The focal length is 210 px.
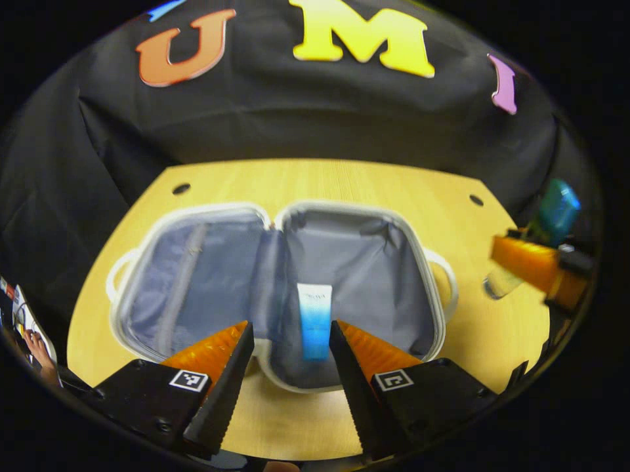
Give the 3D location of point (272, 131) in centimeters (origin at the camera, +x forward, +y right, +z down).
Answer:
(45.3, -10.0, -29.9)

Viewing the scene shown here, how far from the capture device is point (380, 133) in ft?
1.50

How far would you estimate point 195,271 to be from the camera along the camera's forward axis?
242mm

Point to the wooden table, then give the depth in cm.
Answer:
(338, 179), 49.2 cm

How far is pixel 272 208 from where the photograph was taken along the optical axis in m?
0.40

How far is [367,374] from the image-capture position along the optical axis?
73mm

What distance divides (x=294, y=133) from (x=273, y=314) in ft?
1.53

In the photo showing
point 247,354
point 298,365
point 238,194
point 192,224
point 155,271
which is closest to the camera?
point 247,354

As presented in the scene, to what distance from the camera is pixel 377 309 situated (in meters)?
0.26

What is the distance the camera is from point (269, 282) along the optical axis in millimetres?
219

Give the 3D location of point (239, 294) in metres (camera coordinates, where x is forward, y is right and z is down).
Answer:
(0.227, -0.089, 0.080)

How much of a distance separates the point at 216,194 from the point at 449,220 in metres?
0.54

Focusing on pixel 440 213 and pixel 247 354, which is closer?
pixel 247 354

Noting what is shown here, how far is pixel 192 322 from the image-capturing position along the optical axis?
7.59 inches

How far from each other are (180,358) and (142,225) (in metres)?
0.41

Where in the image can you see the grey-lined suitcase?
(377, 275)

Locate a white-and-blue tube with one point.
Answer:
[314,322]

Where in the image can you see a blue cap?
(557,210)

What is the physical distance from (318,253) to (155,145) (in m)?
0.59

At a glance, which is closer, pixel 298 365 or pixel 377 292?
pixel 298 365

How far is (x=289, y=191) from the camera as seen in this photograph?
447 millimetres
